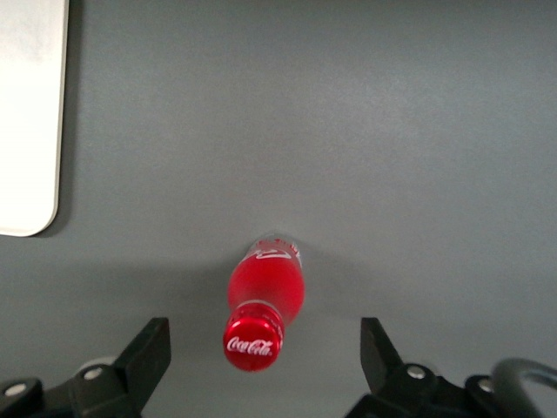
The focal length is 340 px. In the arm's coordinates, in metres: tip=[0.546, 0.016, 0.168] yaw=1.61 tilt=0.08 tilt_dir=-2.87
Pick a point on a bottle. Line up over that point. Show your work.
Bottle: pixel (275, 295)
Spot straight below the gripper: (262, 321)
Gap right in the picture ≈ 0.005 m
Gap up in the picture ≈ 0.001 m
Picture right, in the arm's axes = (cos(yaw), sin(yaw)) = (cos(1.61), sin(1.61)) = (-0.039, 0.999)
Picture up, in the arm's axes = (-sin(yaw), cos(yaw)) = (-0.999, -0.039)
Move = gap right × picture right + gap up × picture up = 0.005 × (-0.039, 0.999) + 0.001 × (-0.999, -0.039) = (-0.001, 0.005) m
New position = tip + move = (0.546, 0.016) + (-0.001, 0.005) = (0.545, 0.021) m
Distance to move = √((-0.001)² + 0.005²) = 0.005 m
Already lined up (within 0.02 m)? 0.005 < 0.02, so yes
